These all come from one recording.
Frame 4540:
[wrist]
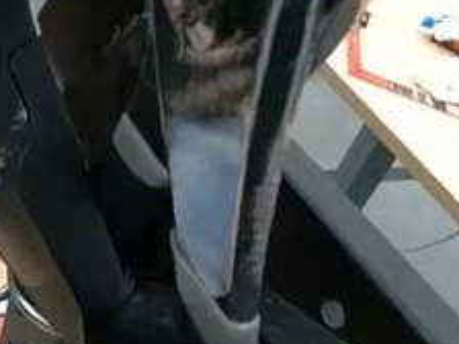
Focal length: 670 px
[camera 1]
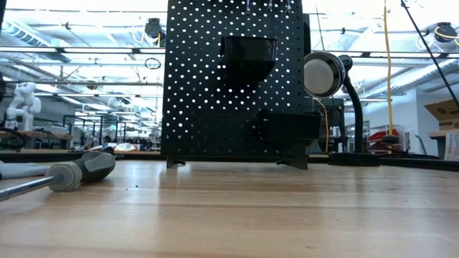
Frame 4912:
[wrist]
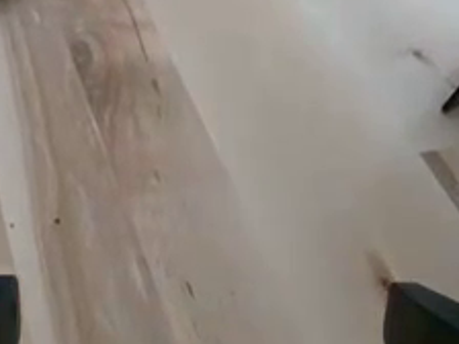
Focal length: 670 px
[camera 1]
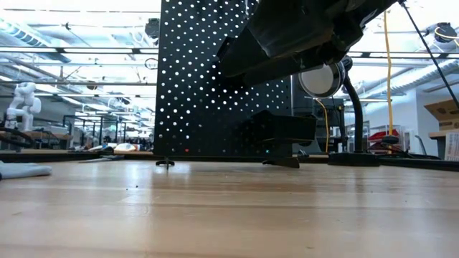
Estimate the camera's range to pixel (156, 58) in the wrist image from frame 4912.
0.291 m.
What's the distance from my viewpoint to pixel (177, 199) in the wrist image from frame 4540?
0.082 m.
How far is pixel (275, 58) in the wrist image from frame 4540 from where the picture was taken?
0.066 m.
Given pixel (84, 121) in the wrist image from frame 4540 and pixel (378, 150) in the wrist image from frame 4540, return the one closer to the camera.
Pixel (84, 121) in the wrist image from frame 4540.
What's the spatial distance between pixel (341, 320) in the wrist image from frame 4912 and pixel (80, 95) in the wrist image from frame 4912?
0.133 m.
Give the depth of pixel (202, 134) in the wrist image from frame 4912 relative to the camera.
0.271 m.
